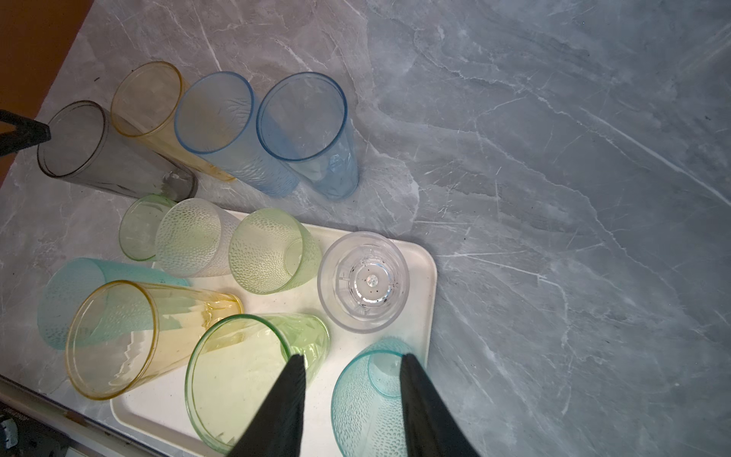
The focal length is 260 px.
**Question:** Please report the distance between the lens and point (196, 38).
(A) 0.66 m
(B) 0.47 m
**Answer:** (B)

**Question:** Which is farther from the spot the photo was taken from, point (75, 214) or point (54, 392)?
(A) point (54, 392)
(B) point (75, 214)
**Answer:** (B)

**Question:** Compute the depth of point (550, 152) in camera coordinates.
(A) 0.20 m
(B) 0.32 m
**Answer:** (B)

**Question:** What is the depth value of point (160, 66)?
(A) 0.27 m
(B) 1.20 m
(C) 0.57 m
**Answer:** (A)

**Question:** please estimate depth for point (306, 259)
(A) 0.24 m
(B) 0.15 m
(C) 0.09 m
**Answer:** (A)

**Question:** Say how far point (75, 214) is from point (306, 259).
(A) 0.46 m
(B) 0.21 m
**Answer:** (A)

**Question:** How far back from the lens is point (59, 148)?
(A) 0.90 m
(B) 0.51 m
(C) 0.28 m
**Answer:** (C)

